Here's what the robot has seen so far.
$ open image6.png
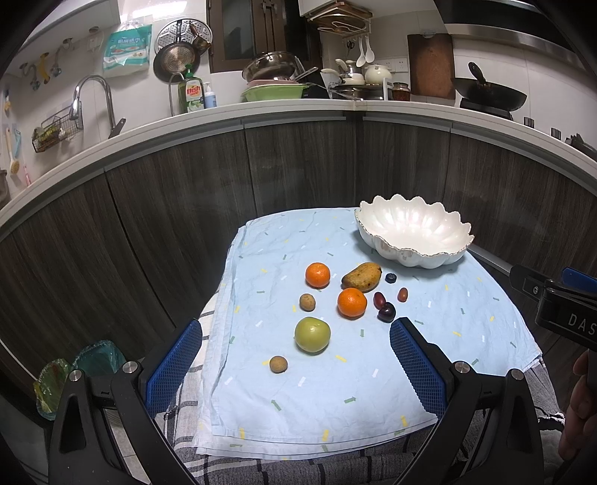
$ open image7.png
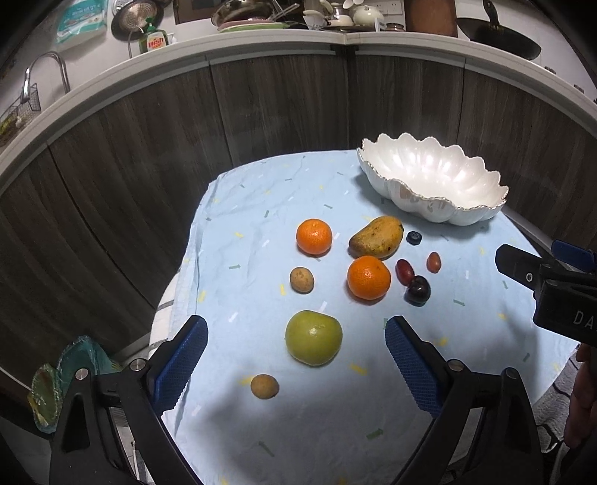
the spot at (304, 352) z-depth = 16.7 centimetres
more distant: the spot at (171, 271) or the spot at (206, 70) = the spot at (171, 271)
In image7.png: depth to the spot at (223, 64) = 36.7 centimetres
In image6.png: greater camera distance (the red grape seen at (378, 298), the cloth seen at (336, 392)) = the red grape
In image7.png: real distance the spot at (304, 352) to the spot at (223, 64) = 56.8 centimetres
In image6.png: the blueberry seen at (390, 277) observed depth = 39.7 centimetres
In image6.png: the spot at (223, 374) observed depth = 26.6 centimetres
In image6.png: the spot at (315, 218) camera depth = 62.8 centimetres
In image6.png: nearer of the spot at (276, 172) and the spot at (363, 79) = the spot at (276, 172)
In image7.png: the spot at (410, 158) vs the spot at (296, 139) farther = the spot at (296, 139)
